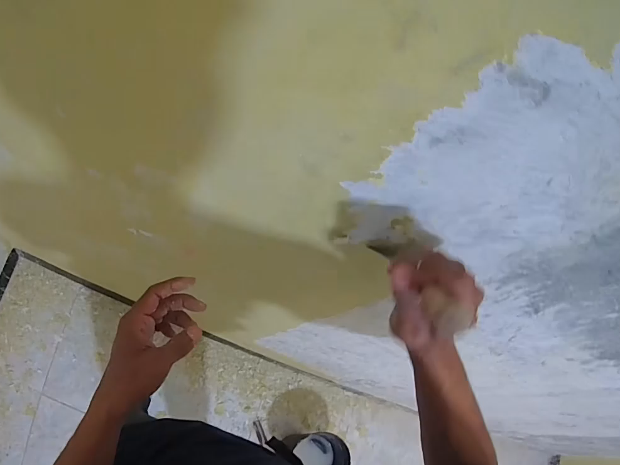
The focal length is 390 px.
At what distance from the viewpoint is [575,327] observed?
0.405 metres

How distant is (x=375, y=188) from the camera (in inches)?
12.86

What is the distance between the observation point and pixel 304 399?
1378 mm

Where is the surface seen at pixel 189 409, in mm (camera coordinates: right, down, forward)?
(-423, 623, 1217)

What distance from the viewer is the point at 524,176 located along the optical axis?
0.820ft

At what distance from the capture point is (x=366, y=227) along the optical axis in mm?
382

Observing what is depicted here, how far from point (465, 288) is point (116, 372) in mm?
324

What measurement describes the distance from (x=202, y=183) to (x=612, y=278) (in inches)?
17.26

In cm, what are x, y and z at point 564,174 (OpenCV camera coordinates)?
(18.1, -4.7, 22.9)

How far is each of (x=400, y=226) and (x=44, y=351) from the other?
4.271ft

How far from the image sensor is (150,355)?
1.095 feet

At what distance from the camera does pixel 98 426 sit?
11.69 inches

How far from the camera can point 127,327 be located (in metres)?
0.339

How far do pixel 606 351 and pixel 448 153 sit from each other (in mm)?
432

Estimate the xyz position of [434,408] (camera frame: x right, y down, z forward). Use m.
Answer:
(0.133, 0.176, 0.354)

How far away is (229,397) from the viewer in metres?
1.288

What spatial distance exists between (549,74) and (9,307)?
1554 millimetres

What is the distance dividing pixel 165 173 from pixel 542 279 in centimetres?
41.6
